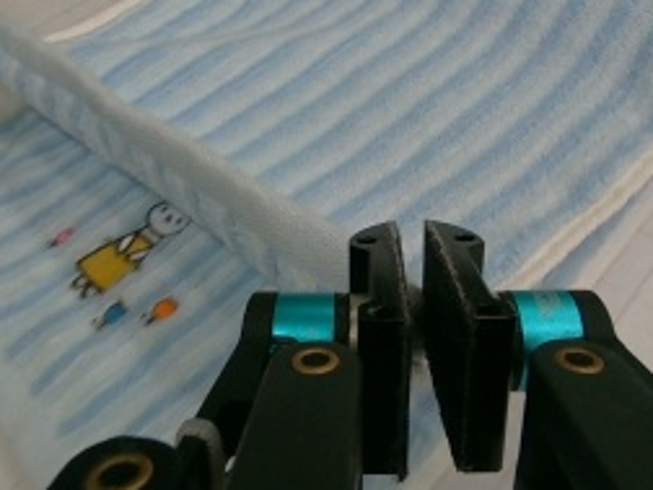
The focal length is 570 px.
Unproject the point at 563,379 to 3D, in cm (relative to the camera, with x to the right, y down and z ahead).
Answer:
(2.7, 1.6, 6.4)

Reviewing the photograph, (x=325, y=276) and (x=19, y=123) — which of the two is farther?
(x=19, y=123)

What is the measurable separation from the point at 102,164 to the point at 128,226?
0.043 m

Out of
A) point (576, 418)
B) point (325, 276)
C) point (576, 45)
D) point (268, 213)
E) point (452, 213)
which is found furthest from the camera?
point (576, 45)

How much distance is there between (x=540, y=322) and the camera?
77 millimetres

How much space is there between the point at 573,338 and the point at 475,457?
21 mm

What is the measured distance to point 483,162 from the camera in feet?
0.649

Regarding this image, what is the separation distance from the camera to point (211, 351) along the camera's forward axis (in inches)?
6.60

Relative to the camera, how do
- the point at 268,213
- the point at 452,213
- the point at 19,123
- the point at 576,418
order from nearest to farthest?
the point at 576,418 → the point at 268,213 → the point at 452,213 → the point at 19,123

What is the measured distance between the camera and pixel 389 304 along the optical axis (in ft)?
0.266

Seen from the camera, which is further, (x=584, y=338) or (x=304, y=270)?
(x=304, y=270)

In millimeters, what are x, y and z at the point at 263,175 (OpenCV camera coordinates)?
(-24, -26, 213)

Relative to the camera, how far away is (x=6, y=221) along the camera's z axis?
227 millimetres

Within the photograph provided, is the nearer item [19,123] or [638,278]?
[638,278]

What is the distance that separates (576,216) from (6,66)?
0.750 ft

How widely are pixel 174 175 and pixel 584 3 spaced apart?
0.176 metres

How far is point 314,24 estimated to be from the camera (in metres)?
0.281

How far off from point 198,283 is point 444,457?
0.312ft

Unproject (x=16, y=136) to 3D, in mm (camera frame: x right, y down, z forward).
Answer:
(-143, -50, 266)

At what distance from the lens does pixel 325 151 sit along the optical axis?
8.53 inches

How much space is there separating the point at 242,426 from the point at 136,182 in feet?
0.572

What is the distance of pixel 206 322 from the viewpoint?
0.576 ft

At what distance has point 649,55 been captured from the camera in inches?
7.98
